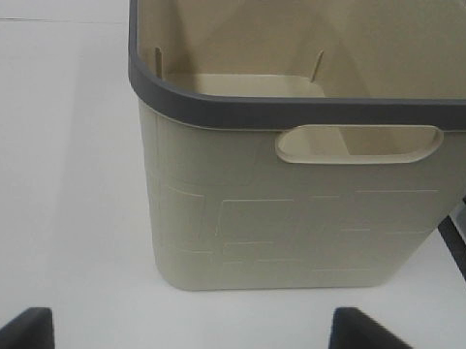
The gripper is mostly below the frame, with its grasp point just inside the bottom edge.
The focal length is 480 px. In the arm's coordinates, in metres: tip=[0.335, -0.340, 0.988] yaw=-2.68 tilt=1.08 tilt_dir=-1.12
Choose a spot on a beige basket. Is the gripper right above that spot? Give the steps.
Beige basket: at (308, 214)
Spot straight below the gripper: below the picture
Offset right in the picture ≈ 0.081 m
Offset up in the picture ≈ 0.146 m
Picture right, in the arm's axes = (cos(yaw), sin(yaw)) = (cos(-2.68), sin(-2.68)) = (-0.895, -0.445)
Picture up, in the arm's axes = (-sin(yaw), cos(yaw)) = (0.445, -0.895)
Move = offset right · picture right + offset up · picture up = 0.081 · (-0.895, -0.445) + 0.146 · (0.445, -0.895) = (-0.008, -0.167) m
Target = tip + move = (0.335, -0.340) + (-0.008, -0.167) = (0.327, -0.507) m
Distance to move = √((-0.008)² + (-0.167)²) = 0.167 m
Lined up (within 0.02 m)? 0.167 ≥ 0.02, so no
